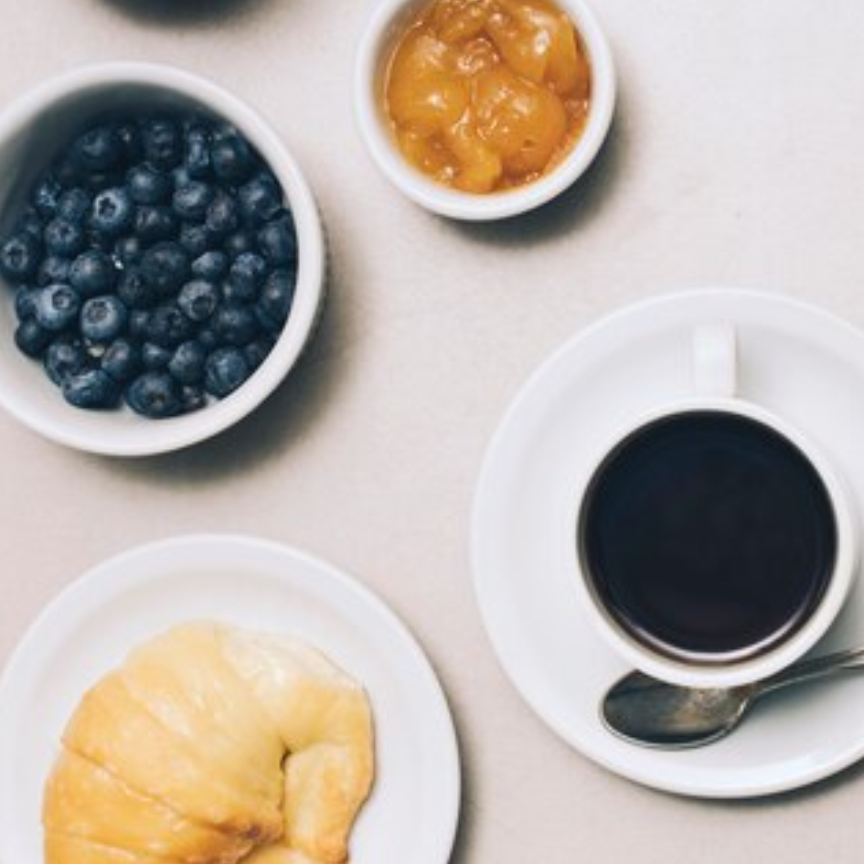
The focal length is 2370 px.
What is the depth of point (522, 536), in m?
0.713
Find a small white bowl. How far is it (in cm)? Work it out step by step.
Pixel: (4, 201)
Edges: (86, 67), (113, 453)
Size in the image = √((113 − 86)² + (453 − 67)²) = 387 px
True size ≈ 11.6 cm
Distance from the camera = focal length × true size / size in the image = 2370 × 11.6 / 387 = 71.0 cm
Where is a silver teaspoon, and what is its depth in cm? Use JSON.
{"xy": [728, 709], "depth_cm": 69.6}
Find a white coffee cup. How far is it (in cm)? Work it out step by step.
Pixel: (805, 464)
Edges: (722, 687), (730, 325)
Size in the image = √((730 − 722)² + (687 − 325)²) = 362 px
True size ≈ 10.2 cm
Distance from the camera = focal length × true size / size in the image = 2370 × 10.2 / 362 = 66.8 cm
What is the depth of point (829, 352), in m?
0.695
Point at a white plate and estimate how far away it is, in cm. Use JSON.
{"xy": [791, 388], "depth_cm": 70.1}
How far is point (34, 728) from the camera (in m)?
0.739
